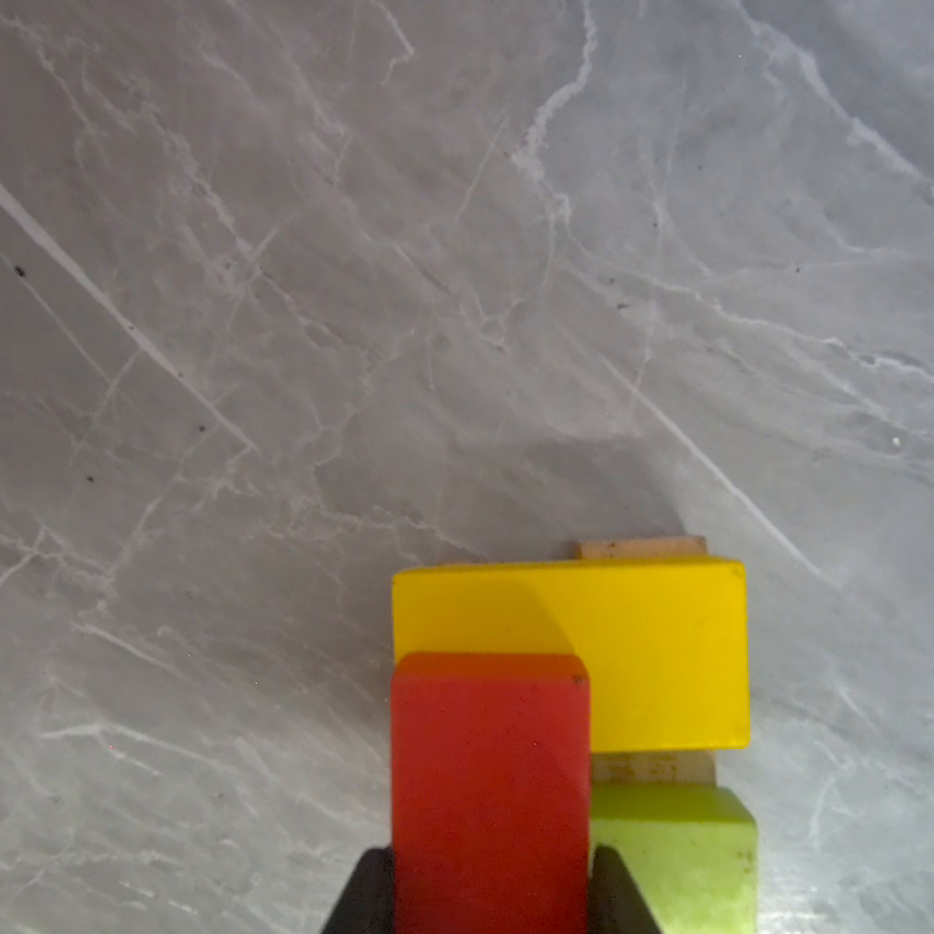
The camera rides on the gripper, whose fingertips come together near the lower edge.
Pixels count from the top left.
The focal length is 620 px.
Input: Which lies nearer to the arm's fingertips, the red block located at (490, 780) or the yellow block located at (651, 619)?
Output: The red block
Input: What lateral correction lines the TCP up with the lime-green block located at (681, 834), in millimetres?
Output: Right 34 millimeters
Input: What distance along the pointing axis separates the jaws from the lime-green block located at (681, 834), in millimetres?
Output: 12 millimeters
